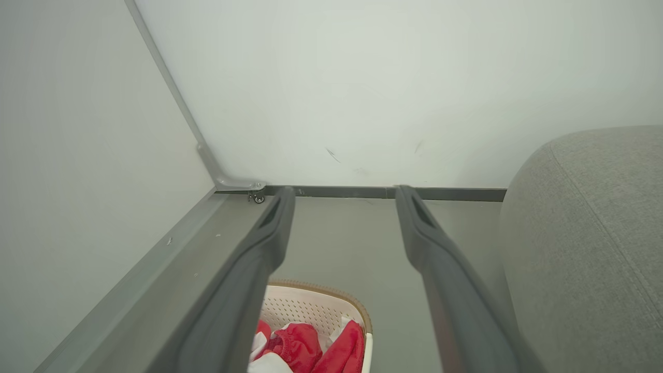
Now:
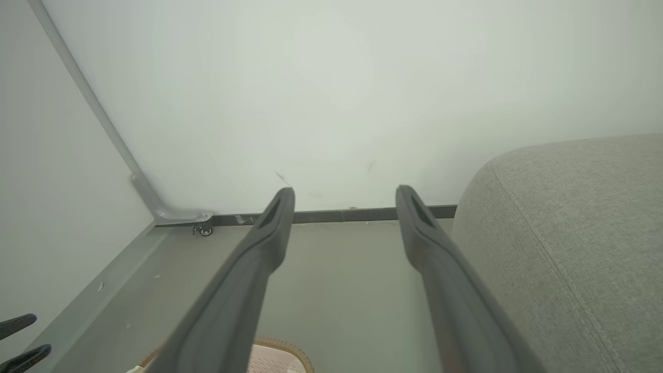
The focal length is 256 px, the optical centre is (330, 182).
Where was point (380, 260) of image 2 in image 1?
hidden
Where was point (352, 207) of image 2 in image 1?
[397, 185]
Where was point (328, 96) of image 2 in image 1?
[384, 75]
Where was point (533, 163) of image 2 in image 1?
[594, 145]
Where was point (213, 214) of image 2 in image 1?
[266, 184]
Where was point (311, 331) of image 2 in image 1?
[356, 292]
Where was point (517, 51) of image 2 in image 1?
[585, 34]
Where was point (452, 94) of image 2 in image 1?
[512, 75]
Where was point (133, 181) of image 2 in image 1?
[199, 150]
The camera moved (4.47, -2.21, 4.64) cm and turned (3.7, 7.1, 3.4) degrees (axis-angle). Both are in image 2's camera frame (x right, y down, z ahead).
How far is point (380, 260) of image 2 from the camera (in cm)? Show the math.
Same point in image 1: hidden, so can't triangulate
Estimated depth ≈ 66.9 cm
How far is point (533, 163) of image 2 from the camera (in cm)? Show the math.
Same point in image 1: (594, 145)
Lens distortion: too large to triangulate
Estimated depth ≈ 31.7 cm
